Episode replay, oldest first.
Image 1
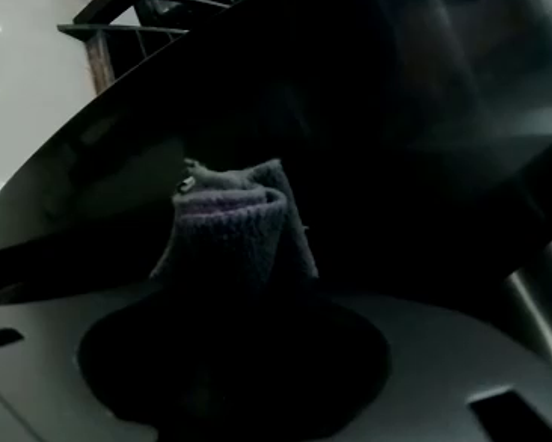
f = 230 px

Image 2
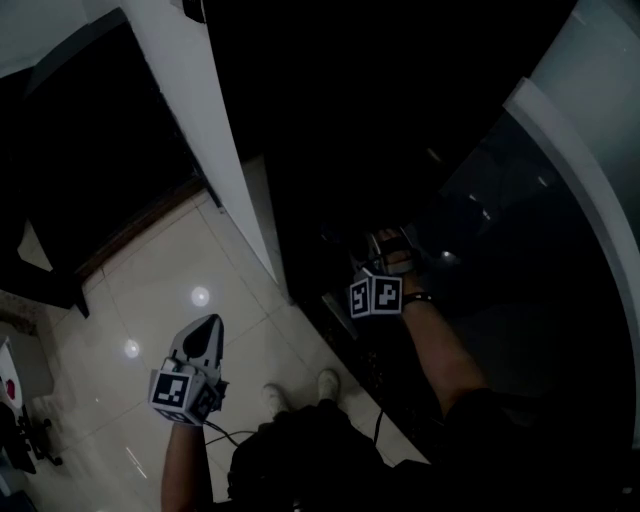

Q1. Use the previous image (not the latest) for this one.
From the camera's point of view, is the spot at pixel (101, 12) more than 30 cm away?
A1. Yes

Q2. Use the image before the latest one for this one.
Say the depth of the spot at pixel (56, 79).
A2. It's about 68.4 cm away.

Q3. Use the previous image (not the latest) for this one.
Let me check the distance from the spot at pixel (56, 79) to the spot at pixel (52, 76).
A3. Looks like 3.1 cm.

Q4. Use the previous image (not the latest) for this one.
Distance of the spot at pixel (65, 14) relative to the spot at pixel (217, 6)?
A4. That's roughly 119.3 cm.

